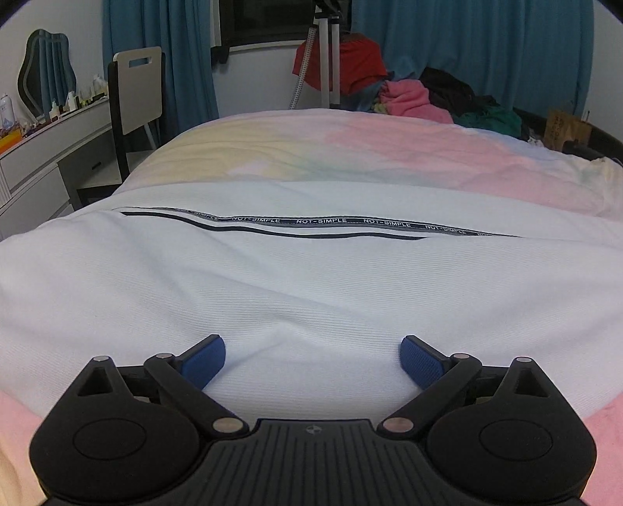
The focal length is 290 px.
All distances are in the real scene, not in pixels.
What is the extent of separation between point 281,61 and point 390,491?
1867 mm

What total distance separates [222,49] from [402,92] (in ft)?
3.529

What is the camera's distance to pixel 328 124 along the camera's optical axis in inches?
18.32

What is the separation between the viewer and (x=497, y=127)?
40.51 inches

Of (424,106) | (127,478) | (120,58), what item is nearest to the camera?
(127,478)

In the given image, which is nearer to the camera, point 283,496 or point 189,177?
point 283,496

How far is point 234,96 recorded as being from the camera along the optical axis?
59.99 inches

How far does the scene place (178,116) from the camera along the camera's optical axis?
59.10 inches

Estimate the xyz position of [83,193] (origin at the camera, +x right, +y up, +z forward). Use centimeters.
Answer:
(-113.2, 41.2, 108.9)

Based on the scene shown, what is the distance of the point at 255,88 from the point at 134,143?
2.873 ft

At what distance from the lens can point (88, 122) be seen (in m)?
0.905

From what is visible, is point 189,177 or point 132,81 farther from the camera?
point 132,81

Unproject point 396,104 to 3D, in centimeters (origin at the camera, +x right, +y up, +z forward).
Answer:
(38.8, 77.6, 112.6)

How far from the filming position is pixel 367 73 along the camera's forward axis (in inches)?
44.32

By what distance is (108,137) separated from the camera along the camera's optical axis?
4.725 feet

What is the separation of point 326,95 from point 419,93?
45.0 centimetres

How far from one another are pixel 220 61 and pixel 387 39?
38.34 inches

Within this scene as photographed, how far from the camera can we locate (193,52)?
1.227 metres

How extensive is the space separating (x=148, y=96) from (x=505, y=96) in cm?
202.1

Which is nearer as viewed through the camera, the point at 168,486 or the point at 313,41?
the point at 168,486

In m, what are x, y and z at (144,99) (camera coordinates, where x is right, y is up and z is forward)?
(-0.758, 0.799, 0.990)

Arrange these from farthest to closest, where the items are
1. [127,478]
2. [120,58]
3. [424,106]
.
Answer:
[424,106], [120,58], [127,478]

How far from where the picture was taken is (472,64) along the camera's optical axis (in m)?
1.210
